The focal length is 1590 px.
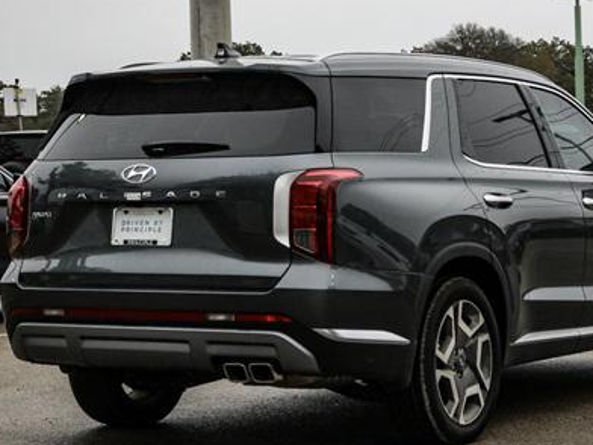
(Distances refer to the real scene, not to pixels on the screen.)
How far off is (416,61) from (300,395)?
2380 mm

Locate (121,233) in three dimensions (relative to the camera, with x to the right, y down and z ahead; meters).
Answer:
(-0.76, 0.05, 7.01)

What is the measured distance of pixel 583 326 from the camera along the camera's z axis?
8.38m

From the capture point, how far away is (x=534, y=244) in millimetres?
7893

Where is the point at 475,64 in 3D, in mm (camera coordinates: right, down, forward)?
(907, -800, 8019)

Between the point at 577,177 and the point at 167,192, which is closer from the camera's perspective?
the point at 167,192

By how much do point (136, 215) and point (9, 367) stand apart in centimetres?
401

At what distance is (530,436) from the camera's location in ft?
24.9

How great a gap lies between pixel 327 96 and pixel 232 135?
449 millimetres

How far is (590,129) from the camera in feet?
29.3

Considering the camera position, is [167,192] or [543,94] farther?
[543,94]

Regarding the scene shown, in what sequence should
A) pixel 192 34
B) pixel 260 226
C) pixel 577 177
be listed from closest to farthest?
pixel 260 226, pixel 577 177, pixel 192 34

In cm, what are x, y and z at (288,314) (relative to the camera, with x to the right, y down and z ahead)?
(-3, 38, 659)

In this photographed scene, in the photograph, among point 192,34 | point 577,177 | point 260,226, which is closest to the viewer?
point 260,226

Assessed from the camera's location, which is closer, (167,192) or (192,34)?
(167,192)

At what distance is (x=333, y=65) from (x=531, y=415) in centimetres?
233

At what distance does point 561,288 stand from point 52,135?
8.86 ft

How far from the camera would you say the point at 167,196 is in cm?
688

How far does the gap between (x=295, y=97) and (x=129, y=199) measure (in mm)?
850

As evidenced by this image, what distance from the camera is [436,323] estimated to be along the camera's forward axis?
707 centimetres

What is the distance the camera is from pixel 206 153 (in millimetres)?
6909

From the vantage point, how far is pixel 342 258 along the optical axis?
6665 millimetres

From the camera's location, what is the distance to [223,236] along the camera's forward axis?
6775mm
